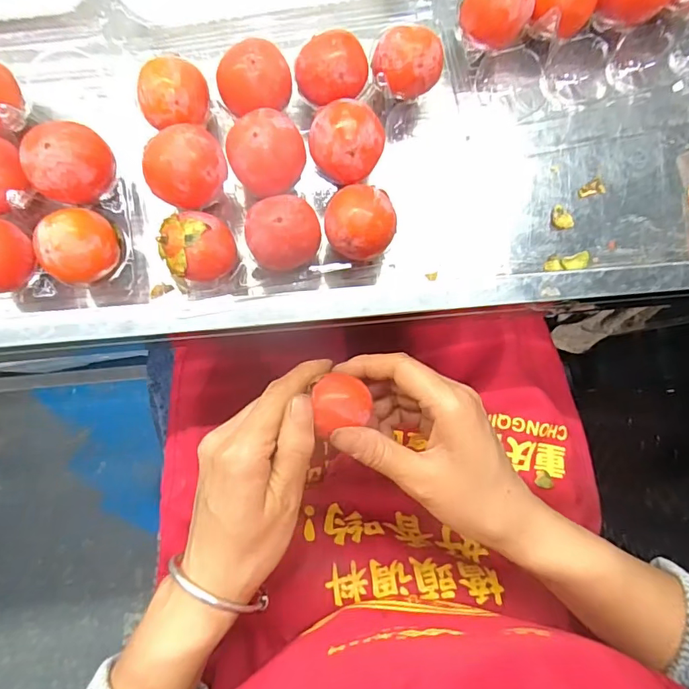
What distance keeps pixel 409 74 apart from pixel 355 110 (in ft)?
0.14

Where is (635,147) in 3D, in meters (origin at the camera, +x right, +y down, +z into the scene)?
(0.199, -0.135, 0.331)

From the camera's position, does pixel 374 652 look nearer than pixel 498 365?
Yes

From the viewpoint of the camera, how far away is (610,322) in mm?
854

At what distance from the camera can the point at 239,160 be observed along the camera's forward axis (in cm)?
26.2

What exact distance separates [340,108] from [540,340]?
27.7 centimetres

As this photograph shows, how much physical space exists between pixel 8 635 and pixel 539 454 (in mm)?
1188

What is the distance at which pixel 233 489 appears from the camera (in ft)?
0.87

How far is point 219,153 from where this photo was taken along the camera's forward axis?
0.863 feet

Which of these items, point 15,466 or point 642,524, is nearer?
point 642,524

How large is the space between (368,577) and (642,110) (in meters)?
0.38

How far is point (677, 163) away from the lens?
0.34 meters

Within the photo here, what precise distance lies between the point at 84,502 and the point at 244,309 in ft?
3.37

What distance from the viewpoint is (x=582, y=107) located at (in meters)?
0.33

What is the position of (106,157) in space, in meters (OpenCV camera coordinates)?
(-0.132, -0.104, 0.268)

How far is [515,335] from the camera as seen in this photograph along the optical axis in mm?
404

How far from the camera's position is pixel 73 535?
3.514 ft

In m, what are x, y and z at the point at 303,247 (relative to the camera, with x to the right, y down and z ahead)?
(-0.022, -0.053, 0.265)

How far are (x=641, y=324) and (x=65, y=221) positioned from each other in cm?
90.4

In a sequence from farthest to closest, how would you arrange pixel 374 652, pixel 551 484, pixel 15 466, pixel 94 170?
pixel 15 466
pixel 551 484
pixel 94 170
pixel 374 652

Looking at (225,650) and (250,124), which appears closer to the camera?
(250,124)

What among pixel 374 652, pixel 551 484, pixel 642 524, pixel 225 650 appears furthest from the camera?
pixel 642 524

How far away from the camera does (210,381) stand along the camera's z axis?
38.6 centimetres
